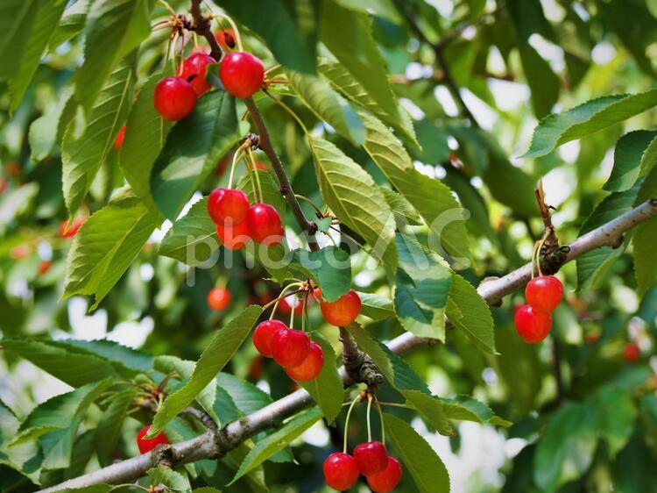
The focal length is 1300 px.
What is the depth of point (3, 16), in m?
0.508
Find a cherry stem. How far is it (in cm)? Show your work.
Pixel: (347, 423)
Edges: (342, 453), (356, 395)
Span in pixels = √((356 - 342)² + (453 - 395)²) = 60 px
Physical span ≈ 3.3 cm
Distance from the camera = focal length × physical span / span in pixels = 1300 × 3.3 / 60 = 71.5 cm
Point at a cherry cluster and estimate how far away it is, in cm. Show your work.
Pixel: (243, 219)
Edges: (208, 202), (282, 239)
Span in pixels = √((282 - 208)² + (239 - 202)²) = 83 px
Physical span ≈ 3.9 cm
Distance from the camera = focal length × physical span / span in pixels = 1300 × 3.9 / 83 = 61.1 cm
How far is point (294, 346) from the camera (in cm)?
64.6
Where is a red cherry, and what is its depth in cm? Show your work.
Pixel: (242, 74)
Edges: (229, 53), (252, 95)
Span in pixels = √((252 - 229)² + (95 - 53)²) = 48 px
Physical span ≈ 2.1 cm
Distance from the camera = focal length × physical span / span in pixels = 1300 × 2.1 / 48 = 56.9 cm
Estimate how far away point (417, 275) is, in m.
0.615
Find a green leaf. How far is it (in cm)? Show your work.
Pixel: (95, 136)
Edges: (67, 208), (130, 62)
Span in pixels = √((130 - 67)² + (208 - 62)²) = 159 px
Physical span ≈ 7.5 cm
Distance from the camera = focal length × physical span / span in pixels = 1300 × 7.5 / 159 = 61.3 cm
